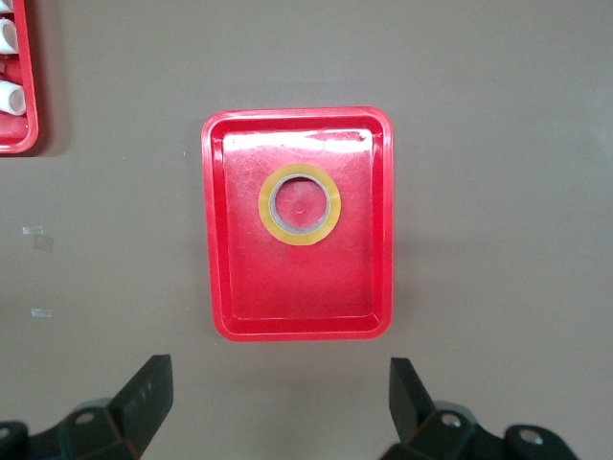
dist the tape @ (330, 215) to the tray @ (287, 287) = 14 centimetres.
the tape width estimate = 11 centimetres.
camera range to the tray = 57 centimetres.
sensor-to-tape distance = 50 centimetres.
